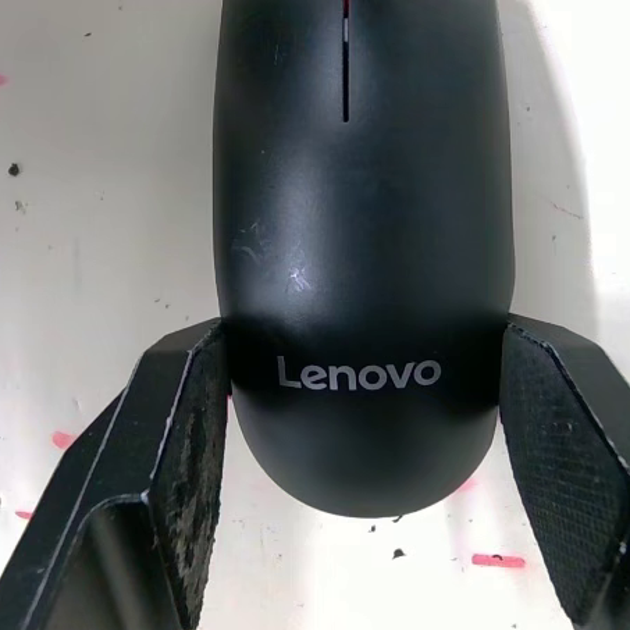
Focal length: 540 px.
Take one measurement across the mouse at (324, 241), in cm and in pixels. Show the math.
Actual size ≈ 5.3 cm
Edge pixels: (213, 241), (512, 241)
Size in the image = 512 − 213 = 299 px
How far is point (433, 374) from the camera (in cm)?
8.5
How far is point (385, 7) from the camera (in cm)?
8.6
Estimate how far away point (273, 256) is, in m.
0.088
